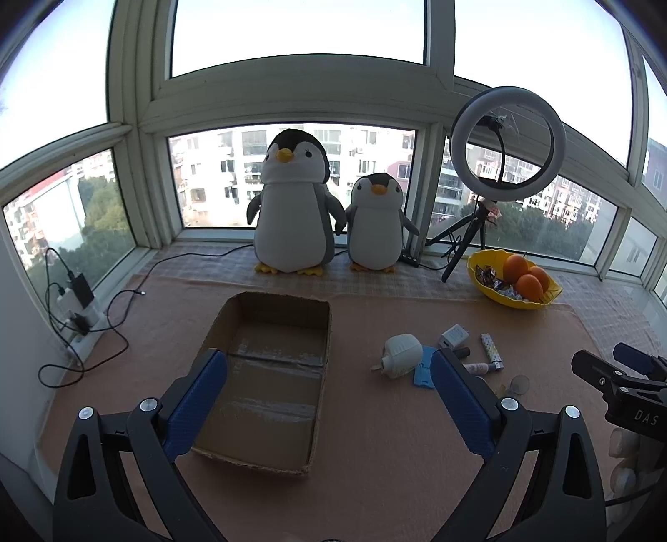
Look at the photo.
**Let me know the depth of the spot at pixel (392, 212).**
The camera is 50.2 cm from the spot at pixel (392, 212).

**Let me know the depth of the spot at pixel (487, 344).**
The camera is 39.1 cm from the spot at pixel (487, 344).

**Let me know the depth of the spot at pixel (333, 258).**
The camera is 61.7 cm from the spot at pixel (333, 258).

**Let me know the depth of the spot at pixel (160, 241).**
The camera is 63.3 cm from the spot at pixel (160, 241).

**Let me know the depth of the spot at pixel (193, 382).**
The camera is 8.1 cm from the spot at pixel (193, 382).

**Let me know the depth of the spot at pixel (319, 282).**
The camera is 54.2 cm from the spot at pixel (319, 282).

